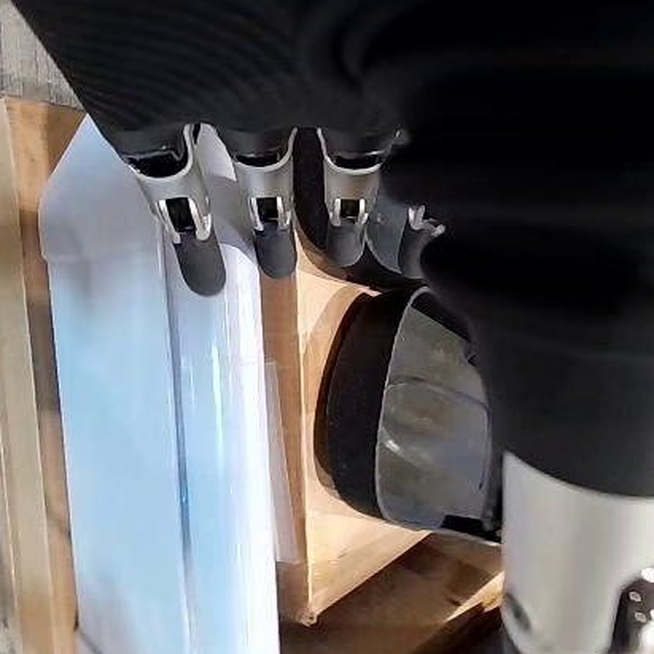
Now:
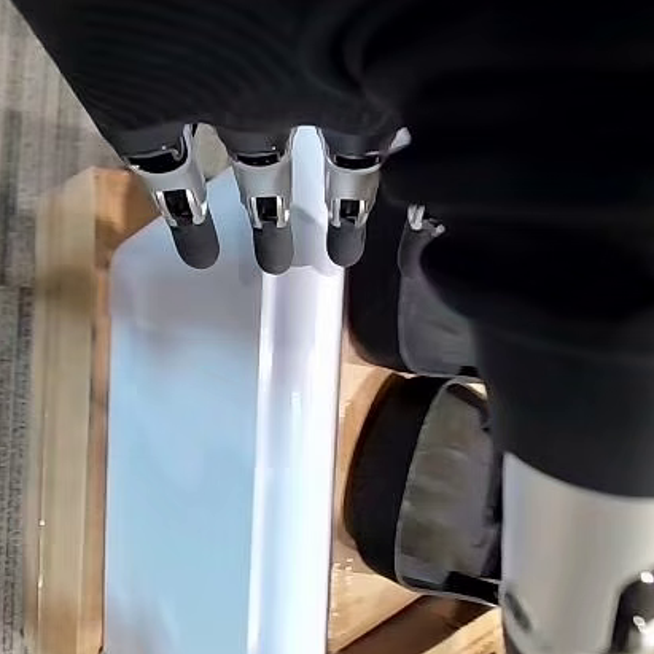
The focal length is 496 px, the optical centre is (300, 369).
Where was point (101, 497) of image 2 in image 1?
[58, 468]
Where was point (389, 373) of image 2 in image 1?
[358, 291]
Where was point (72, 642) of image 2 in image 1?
[48, 625]
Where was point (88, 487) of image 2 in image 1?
[43, 459]
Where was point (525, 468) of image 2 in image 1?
on the gripper
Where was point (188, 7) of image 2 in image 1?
on the gripper
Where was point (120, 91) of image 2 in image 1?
on the gripper
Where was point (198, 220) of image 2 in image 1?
on the gripper
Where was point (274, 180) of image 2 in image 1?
on the gripper
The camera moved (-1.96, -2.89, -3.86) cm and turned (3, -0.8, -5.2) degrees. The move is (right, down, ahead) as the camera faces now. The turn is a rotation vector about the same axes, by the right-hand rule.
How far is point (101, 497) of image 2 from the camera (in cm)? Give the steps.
Same point in image 1: (58, 468)
Lens distortion: small
Corrected for the turn = (58, 468) rotated by (-3, 0.8, 5.2) degrees = (55, 472)
Disparity in x = 55 - 101 = -46 px
Pixels from centre = 55 - 300 = -245 px
Depth = (focal length × move right - pixels from centre × move ahead) / disparity = (496 × (-1.96) - (-245) × (-3.86)) / (-46) = (-972.16 - 945.7) / (-46) = -1917.86 / (-46) = 41.7 cm
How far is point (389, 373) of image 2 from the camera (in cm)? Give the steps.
Same point in image 1: (358, 291)
Lens distortion: small
Corrected for the turn = (358, 291) rotated by (-3, 0.8, 5.2) degrees = (370, 323)
Disparity in y = 323 - 373 = -50 px
Pixels from centre = 323 - 369 = -46 px
Depth = (focal length × move down - pixels from centre × move ahead) / disparity = (496 × (-2.89) - (-46) × (-3.86)) / (-50) = (-1433.44 - 177.56) / (-50) = -1611 / (-50) = 32.2 cm
